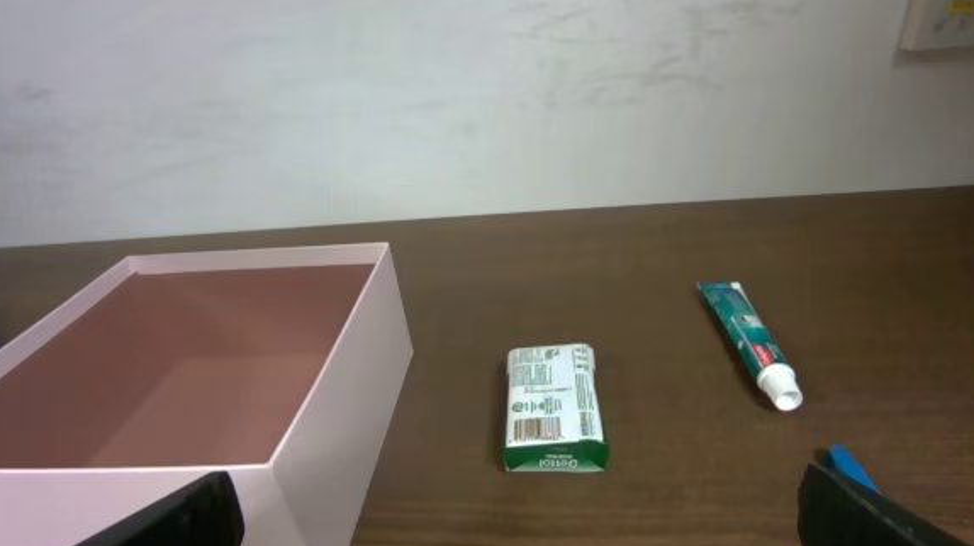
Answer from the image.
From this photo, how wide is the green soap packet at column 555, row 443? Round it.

Around 2 inches, I'd say.

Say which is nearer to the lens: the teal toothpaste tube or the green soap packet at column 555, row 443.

The green soap packet, by the look of it.

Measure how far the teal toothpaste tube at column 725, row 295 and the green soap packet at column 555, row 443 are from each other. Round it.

8 inches or so.

